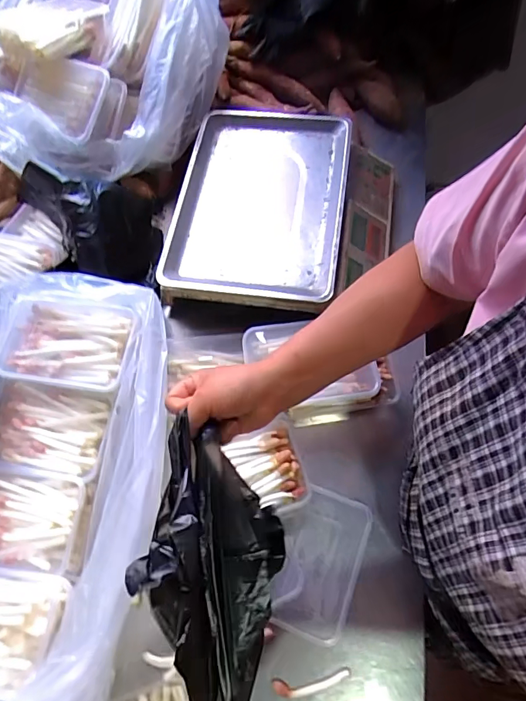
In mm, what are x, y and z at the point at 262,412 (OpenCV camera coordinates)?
(-1, 58, 416)

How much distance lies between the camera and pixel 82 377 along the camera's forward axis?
1.821ft

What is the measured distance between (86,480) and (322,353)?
0.341m

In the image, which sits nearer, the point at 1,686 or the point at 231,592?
the point at 231,592

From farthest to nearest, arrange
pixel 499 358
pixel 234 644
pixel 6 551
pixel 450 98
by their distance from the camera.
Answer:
1. pixel 450 98
2. pixel 6 551
3. pixel 234 644
4. pixel 499 358

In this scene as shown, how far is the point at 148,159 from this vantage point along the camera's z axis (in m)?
0.687

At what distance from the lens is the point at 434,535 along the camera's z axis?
1.178 ft

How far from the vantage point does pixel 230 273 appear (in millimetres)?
614

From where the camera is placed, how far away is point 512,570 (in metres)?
0.270

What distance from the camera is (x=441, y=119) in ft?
3.144

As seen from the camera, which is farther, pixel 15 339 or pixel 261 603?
pixel 15 339

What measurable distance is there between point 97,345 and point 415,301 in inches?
15.30

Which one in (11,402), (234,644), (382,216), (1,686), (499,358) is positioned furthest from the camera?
(382,216)

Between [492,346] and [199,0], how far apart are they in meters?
0.639

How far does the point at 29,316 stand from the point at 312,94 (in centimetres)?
63.7

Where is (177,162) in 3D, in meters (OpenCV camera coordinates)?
(-0.146, -0.322, 0.743)

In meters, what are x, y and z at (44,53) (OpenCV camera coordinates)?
(-0.298, -0.405, 0.590)

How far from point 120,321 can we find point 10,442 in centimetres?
20.6

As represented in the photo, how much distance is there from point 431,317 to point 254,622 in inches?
12.60

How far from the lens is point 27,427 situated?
0.564 metres

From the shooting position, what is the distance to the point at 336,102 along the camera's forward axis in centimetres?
79.4

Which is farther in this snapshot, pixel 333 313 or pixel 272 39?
pixel 272 39

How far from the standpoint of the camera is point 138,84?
67.4 centimetres
